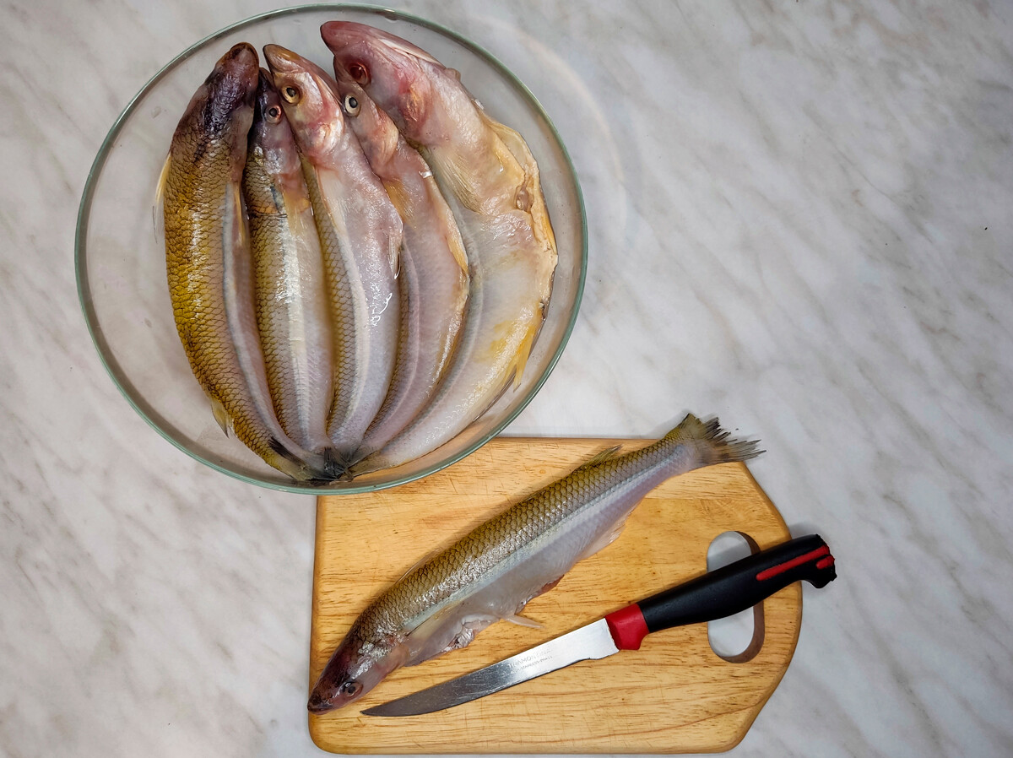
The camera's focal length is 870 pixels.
Query: I'd like the distance from the camera to the knife handle seen at <724, 591>.
Result: 0.465m.
Query: Looking at the picture, what's the actual width of the knife handle seen at <724, 591>?
Result: 0.025m.
Query: Which is the more distant of the fish head seen at <222, 105> and the knife?
Result: The knife.
Query: How far should the jaws open to grab the handle hole in cutting board?
Result: 0.034m.
Query: Along its longest axis, how long is the fish head seen at <222, 105>?
Result: 0.059m.
